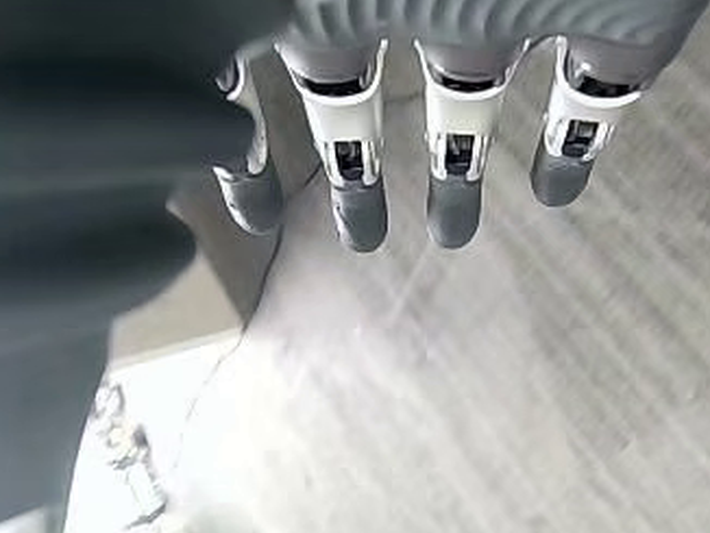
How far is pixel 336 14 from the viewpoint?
85 mm

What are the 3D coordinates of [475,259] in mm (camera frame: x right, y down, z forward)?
(176, -7, 1000)

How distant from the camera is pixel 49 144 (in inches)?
1.93

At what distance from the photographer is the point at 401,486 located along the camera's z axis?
131.3 centimetres

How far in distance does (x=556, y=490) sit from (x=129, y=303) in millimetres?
1007

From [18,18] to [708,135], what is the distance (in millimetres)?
752

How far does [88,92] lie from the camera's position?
5.0 cm

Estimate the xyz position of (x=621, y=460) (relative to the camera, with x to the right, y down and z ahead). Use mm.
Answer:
(343, 252, 851)

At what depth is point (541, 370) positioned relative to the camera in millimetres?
937

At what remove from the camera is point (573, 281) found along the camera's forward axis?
33.80 inches

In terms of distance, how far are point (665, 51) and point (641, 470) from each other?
0.82 metres

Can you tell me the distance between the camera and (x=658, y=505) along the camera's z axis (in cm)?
81.8

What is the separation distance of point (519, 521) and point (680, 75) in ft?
2.26

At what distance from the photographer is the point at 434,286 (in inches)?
43.10

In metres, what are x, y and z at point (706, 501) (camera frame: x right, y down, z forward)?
(0.411, 0.276, 0.763)

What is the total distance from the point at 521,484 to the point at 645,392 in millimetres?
297

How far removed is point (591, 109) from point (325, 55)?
6.1 cm

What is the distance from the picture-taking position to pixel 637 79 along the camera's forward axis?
14.5 centimetres
